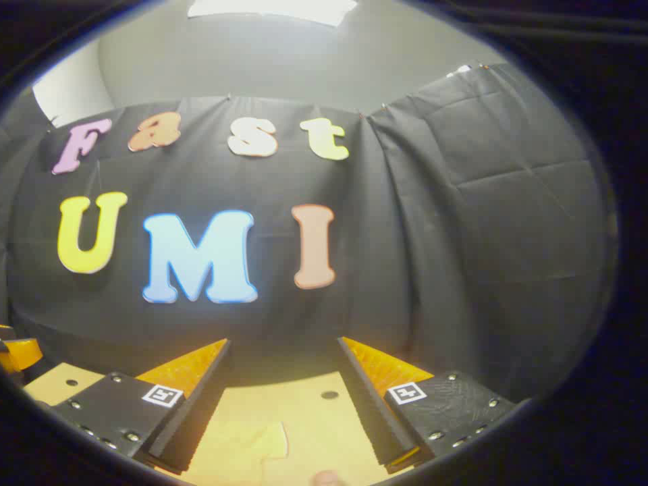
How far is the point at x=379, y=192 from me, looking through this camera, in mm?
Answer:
About 921 millimetres.
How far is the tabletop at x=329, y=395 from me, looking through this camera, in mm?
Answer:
About 547 millimetres.
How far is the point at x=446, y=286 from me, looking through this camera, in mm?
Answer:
About 736 millimetres.
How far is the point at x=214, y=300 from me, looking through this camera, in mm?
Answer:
About 576 millimetres.
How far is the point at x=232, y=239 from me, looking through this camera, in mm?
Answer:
About 644 millimetres.
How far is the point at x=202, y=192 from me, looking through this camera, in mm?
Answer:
About 639 millimetres.
